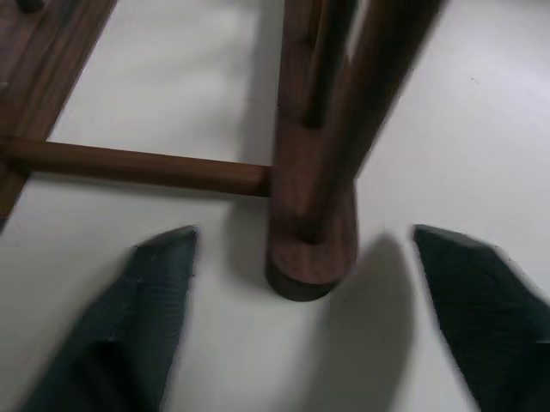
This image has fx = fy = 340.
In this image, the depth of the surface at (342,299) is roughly 10.2 centimeters.
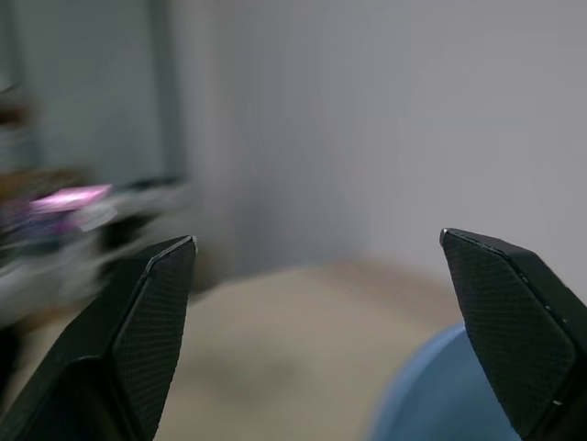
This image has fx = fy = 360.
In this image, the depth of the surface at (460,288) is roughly 9.4 centimeters.
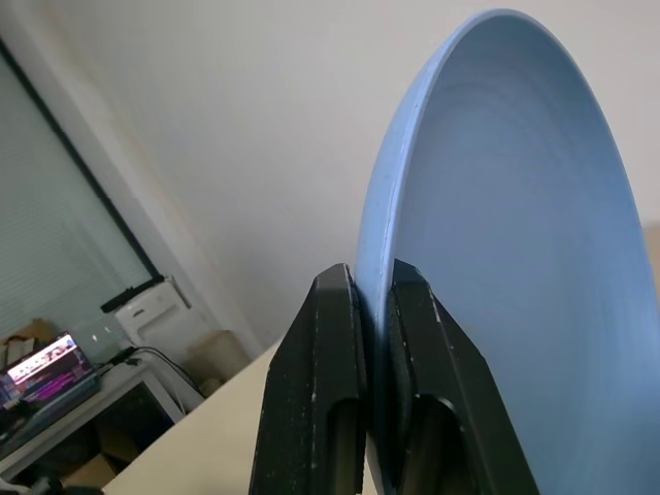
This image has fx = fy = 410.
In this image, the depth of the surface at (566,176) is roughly 18.0 centimeters.
